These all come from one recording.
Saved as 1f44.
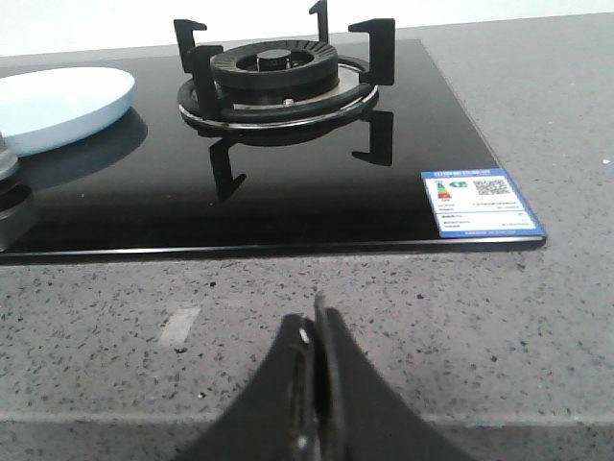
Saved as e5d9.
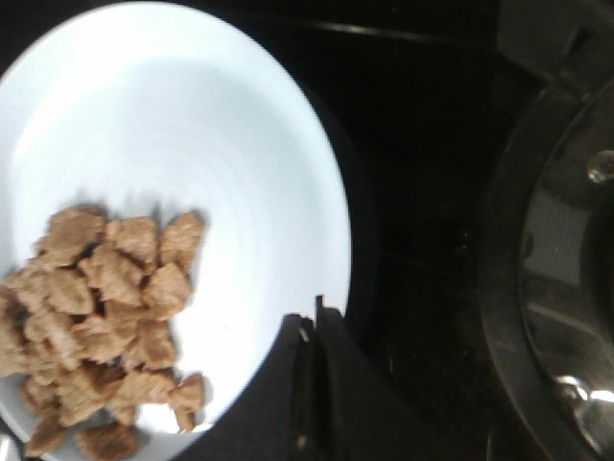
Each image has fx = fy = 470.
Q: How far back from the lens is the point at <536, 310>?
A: 14.5 centimetres
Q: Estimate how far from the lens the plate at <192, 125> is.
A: 19.4 centimetres
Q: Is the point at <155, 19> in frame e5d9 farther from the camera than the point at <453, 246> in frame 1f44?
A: no
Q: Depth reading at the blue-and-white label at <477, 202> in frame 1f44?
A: 24.6 centimetres
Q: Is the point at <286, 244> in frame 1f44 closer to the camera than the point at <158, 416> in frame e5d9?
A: no
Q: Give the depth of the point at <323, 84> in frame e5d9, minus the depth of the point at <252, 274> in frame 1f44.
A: -3.9 centimetres
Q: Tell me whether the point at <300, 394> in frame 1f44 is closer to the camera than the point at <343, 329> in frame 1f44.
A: yes
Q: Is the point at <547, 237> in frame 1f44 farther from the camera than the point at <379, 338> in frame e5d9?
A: yes
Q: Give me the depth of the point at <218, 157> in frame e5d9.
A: 19.1 centimetres
